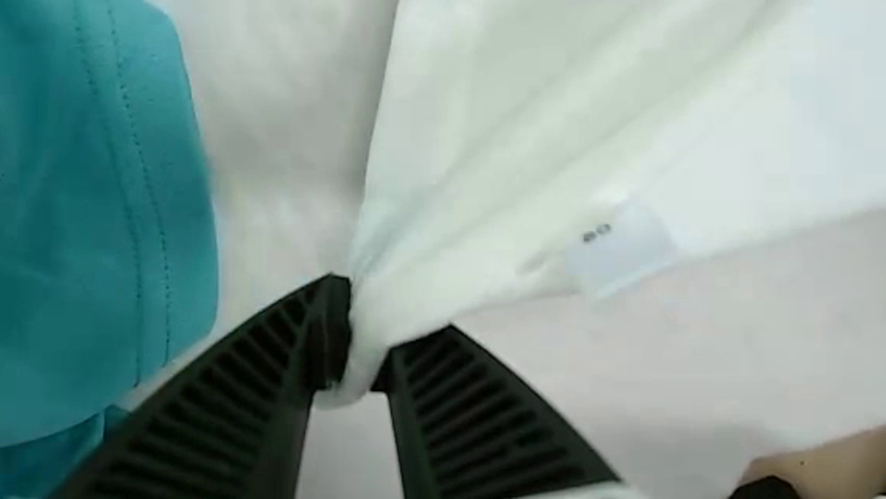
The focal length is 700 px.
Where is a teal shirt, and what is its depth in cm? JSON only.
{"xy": [56, 258], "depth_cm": 17.2}
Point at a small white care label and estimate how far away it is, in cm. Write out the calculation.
Pixel: (625, 247)
Endpoints: (573, 277), (664, 226)
Size in pixels = √((664 - 573)² + (277 - 226)²) = 104 px
Physical size ≈ 2.5 cm
Depth = focal length × physical size / size in pixels = 700 × 2.5 / 104 = 16.8 cm
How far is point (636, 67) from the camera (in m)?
0.156
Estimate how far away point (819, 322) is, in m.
0.191
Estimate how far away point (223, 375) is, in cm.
10.0
